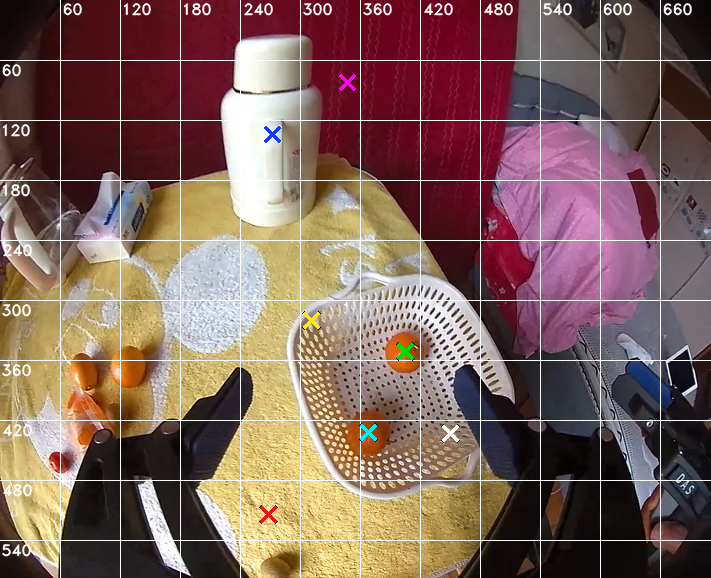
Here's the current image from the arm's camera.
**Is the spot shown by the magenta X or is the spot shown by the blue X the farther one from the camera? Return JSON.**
{"value": "spot shown by the magenta X"}

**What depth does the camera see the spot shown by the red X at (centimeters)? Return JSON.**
{"value_cm": 17.2}

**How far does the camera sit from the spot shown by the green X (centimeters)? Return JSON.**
{"value_cm": 24.5}

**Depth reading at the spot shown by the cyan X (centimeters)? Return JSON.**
{"value_cm": 19.5}

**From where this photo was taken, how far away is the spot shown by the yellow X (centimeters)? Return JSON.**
{"value_cm": 21.7}

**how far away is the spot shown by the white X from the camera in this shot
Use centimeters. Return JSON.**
{"value_cm": 21.4}

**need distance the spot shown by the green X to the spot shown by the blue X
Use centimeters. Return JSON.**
{"value_cm": 24.1}

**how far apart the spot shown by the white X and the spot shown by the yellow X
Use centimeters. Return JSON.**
{"value_cm": 16.1}

